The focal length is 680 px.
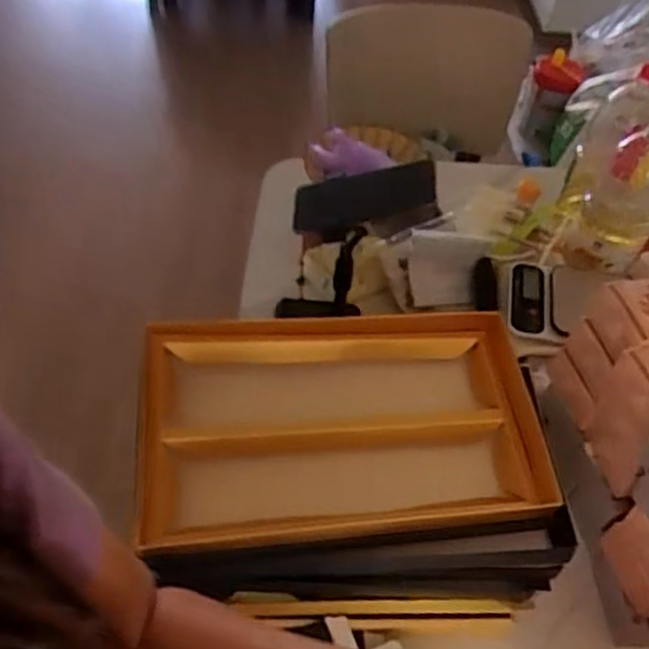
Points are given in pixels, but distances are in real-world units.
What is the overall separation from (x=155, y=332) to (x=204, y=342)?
0.052 m

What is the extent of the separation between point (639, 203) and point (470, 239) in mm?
244

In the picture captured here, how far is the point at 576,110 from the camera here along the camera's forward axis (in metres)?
1.682

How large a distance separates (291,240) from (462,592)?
0.649 meters

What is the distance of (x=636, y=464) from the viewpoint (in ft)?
2.254

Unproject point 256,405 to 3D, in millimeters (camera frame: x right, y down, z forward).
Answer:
(-74, 88, 736)

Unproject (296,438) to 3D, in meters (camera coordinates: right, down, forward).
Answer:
(-0.028, 0.114, 0.680)

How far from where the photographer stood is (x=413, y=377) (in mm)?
759

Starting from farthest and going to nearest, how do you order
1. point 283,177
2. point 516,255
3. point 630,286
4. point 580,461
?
point 283,177, point 516,255, point 580,461, point 630,286

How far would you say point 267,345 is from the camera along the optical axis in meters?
0.729

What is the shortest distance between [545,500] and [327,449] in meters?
0.215

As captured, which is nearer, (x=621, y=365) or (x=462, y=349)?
(x=621, y=365)

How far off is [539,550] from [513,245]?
56.0cm

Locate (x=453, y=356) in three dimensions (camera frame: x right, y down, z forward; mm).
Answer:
(147, 36, 776)

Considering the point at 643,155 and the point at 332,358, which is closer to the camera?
the point at 332,358

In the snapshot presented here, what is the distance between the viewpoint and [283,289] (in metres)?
1.181

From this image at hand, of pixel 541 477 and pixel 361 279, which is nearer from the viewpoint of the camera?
pixel 541 477

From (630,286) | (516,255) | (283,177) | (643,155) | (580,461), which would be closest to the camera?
(630,286)

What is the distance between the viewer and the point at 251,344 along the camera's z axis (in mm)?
727

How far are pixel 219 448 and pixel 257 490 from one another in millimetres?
55

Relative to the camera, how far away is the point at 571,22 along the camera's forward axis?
2.447 meters

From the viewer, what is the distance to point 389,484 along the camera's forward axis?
68.7 centimetres

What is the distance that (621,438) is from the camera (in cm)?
71.5
